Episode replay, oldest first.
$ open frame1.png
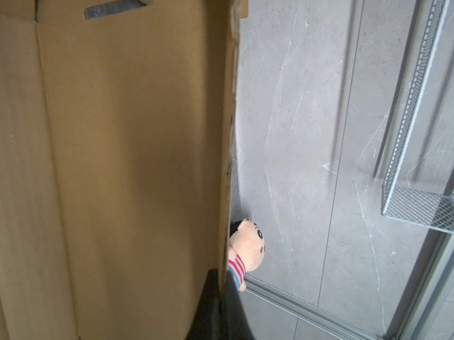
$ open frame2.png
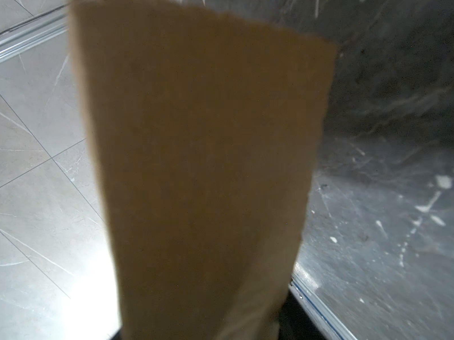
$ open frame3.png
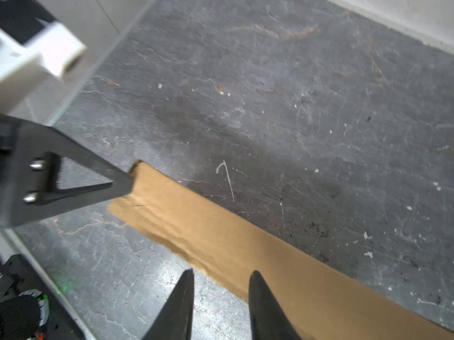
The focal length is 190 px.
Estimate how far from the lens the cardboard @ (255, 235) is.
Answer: 15.3 cm
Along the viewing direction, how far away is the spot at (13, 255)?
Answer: 33.0 cm
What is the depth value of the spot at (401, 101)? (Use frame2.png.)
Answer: 7.3 cm
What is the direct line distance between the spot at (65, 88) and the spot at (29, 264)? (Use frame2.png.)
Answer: 56.6 cm
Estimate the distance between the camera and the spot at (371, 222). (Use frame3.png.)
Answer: 29.5 cm
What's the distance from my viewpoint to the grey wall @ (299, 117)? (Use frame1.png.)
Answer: 40.6 cm
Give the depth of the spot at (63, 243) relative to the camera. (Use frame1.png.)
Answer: 17.8 cm
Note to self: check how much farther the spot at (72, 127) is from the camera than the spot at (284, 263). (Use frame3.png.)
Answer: 24.4 cm
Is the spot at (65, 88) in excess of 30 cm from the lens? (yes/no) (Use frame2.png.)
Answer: yes
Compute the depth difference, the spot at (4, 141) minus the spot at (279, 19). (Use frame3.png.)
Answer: -27.7 cm
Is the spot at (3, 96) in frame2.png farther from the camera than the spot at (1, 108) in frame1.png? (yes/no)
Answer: yes
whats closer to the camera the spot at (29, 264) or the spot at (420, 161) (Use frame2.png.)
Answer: the spot at (420, 161)
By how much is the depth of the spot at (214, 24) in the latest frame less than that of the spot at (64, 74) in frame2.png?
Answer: 16.6 cm
